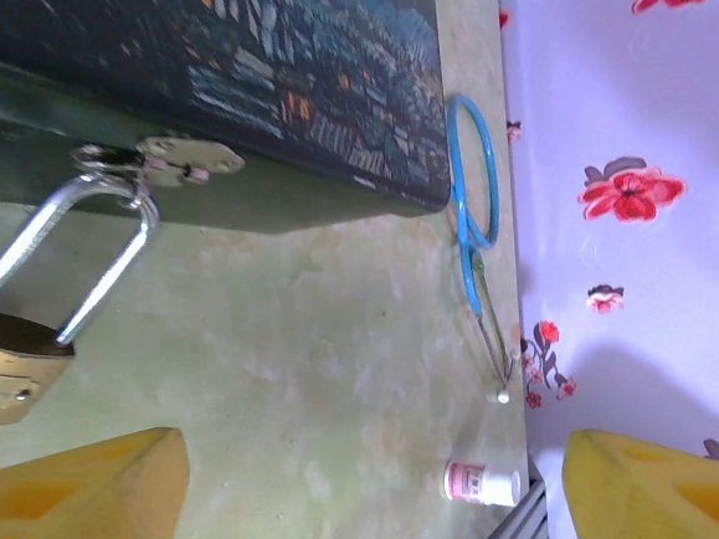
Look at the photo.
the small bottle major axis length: 6 cm
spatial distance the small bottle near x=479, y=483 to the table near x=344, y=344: 17 cm
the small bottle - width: 3 cm
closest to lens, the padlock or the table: The padlock
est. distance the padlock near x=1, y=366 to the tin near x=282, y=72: 9 cm
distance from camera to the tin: 11 cm
